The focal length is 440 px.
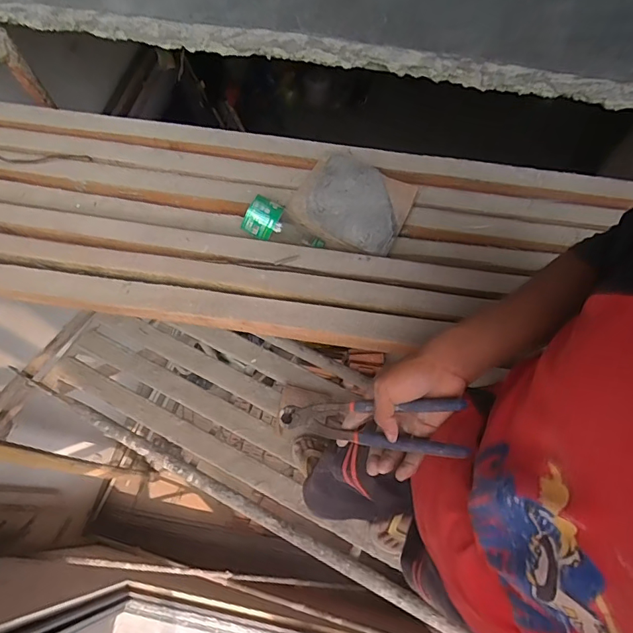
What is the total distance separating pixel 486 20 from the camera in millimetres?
729

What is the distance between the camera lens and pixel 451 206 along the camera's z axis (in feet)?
2.279

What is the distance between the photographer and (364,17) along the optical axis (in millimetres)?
744

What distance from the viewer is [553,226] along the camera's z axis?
2.243ft

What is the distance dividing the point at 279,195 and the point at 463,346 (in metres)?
0.400

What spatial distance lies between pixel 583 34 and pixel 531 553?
788 mm

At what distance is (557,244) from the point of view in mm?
674

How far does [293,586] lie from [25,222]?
192.6 cm

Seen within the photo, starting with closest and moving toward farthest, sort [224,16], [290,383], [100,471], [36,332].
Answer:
1. [224,16]
2. [290,383]
3. [36,332]
4. [100,471]

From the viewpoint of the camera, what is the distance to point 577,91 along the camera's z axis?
0.811 meters

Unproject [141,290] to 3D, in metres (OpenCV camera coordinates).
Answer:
(-0.243, -0.038, 0.611)

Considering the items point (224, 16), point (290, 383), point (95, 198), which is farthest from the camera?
point (290, 383)

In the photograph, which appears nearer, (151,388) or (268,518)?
(268,518)

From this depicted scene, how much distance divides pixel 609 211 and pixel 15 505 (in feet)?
7.554

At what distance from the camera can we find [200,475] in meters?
1.295

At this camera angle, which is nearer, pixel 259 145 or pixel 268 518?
pixel 259 145

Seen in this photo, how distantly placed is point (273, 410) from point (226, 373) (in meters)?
0.191

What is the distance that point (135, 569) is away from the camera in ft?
5.892

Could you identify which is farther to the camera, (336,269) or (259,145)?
(259,145)

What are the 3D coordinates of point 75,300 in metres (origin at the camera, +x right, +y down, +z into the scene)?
(-0.340, -0.024, 0.620)

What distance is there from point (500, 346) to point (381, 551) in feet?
3.274

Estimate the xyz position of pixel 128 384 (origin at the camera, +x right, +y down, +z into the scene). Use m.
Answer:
(-0.594, 0.211, 1.407)

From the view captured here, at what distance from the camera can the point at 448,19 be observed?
0.762 metres
